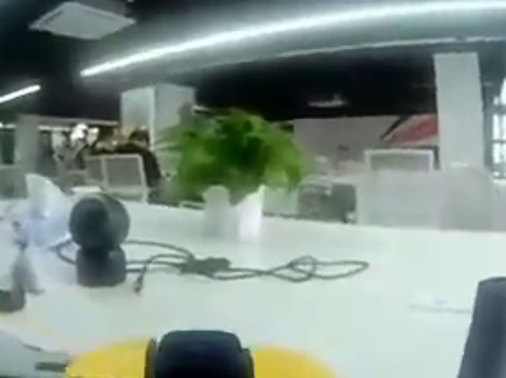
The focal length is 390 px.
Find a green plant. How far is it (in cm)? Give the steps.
Pixel: (231, 148)
Edges: (176, 168), (293, 141)
Apparent size = sqrt((293 - 176)^2 + (168 - 141)^2) = 120 px
Actual size: about 27.7 cm
Distance = focal length * actual size / apparent size = 390 * 27.7 / 120 = 90.0 cm
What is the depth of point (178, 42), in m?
4.523
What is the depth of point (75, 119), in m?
5.041
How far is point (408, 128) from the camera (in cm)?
485.7
